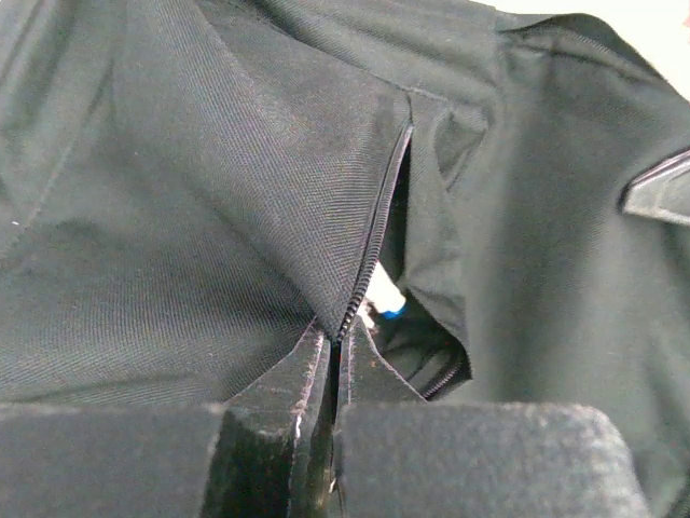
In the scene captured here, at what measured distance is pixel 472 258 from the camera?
237 mm

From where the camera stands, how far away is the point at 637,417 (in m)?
0.233

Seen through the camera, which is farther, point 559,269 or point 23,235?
point 559,269

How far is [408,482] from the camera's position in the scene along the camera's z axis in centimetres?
3.0

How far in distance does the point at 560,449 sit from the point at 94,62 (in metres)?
0.236

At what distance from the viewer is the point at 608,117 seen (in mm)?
222

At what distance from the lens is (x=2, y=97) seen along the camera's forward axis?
0.634 feet

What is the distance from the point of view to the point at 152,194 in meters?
0.188

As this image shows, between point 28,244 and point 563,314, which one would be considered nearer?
point 28,244

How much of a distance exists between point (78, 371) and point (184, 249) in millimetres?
59

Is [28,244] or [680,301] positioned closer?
[28,244]

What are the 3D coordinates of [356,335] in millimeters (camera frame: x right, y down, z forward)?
(3, 19, 119)

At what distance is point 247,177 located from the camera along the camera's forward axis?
0.153m

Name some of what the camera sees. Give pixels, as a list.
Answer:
- student bag (226,194)

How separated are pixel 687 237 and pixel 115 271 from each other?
10.56 inches

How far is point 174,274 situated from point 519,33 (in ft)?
0.666

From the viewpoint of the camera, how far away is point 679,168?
195mm

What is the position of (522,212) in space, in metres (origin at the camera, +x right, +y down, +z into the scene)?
(0.093, -0.024, 0.240)
